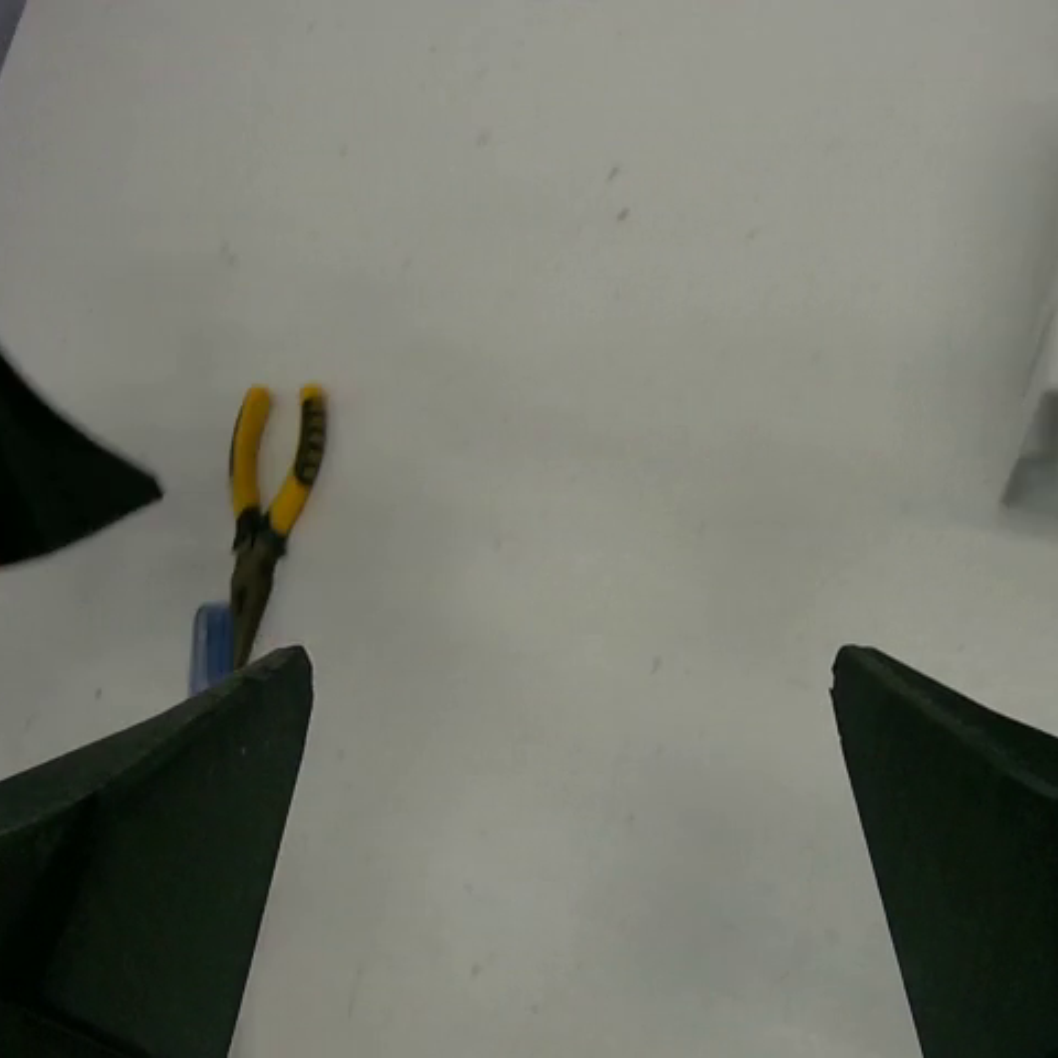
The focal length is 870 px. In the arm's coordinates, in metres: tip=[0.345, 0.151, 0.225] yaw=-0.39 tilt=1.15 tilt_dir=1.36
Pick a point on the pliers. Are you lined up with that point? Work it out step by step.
Pliers: at (263, 530)
Going straight down, the gripper lands at: (782, 732)
Error right in the picture ≈ -0.265 m
Error up in the picture ≈ 0.112 m
Picture right, in the arm's axes = (cos(yaw), sin(yaw)) = (cos(-0.39), sin(-0.39)) = (0.925, -0.380)
Picture up, in the arm's axes = (-sin(yaw), cos(yaw)) = (0.380, 0.925)
Move = error right · picture right + error up · picture up = -0.265 · (0.925, -0.380) + 0.112 · (0.380, 0.925) = (-0.203, 0.204) m
Goal = tip + move = (0.345, 0.151) + (-0.203, 0.204) = (0.142, 0.355) m
Distance to move = √((-0.203)² + 0.204²) = 0.288 m
Lined up (within 0.02 m)? 0.288 ≥ 0.02, so no
